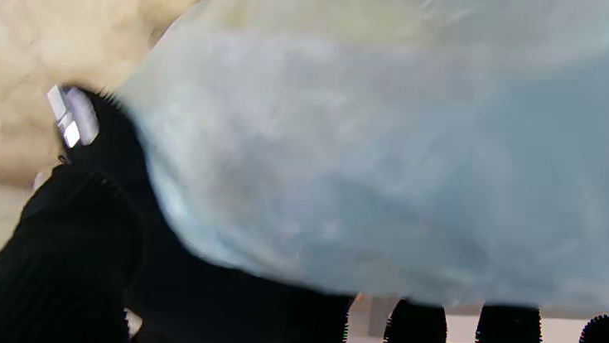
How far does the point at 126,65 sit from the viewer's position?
0.723ft

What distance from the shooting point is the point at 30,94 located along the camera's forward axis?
0.259 meters

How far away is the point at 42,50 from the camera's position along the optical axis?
21.9 centimetres

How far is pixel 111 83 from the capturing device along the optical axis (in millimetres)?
236

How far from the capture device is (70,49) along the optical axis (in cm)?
21.4

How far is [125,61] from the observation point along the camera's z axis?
0.218 m

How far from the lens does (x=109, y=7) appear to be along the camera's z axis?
18.3 cm
